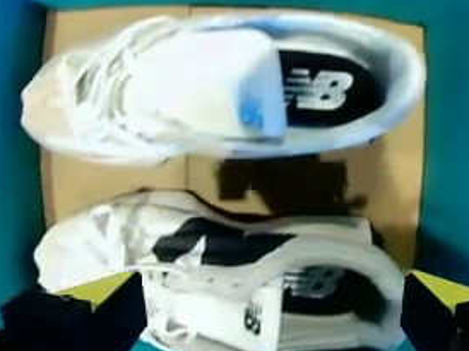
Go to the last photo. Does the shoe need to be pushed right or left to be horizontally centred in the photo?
right
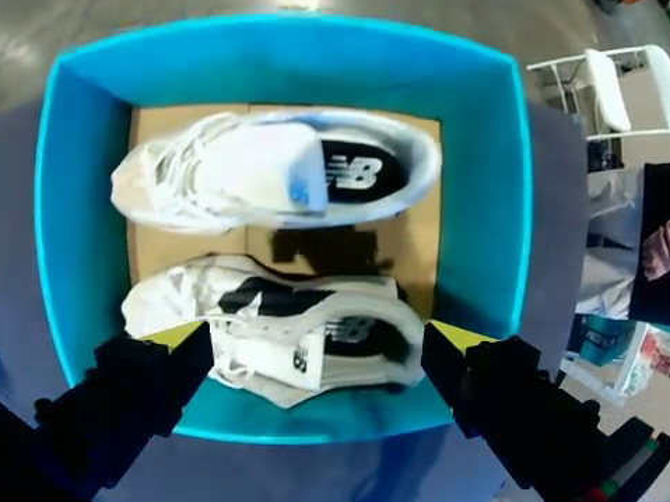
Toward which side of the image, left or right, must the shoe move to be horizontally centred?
right
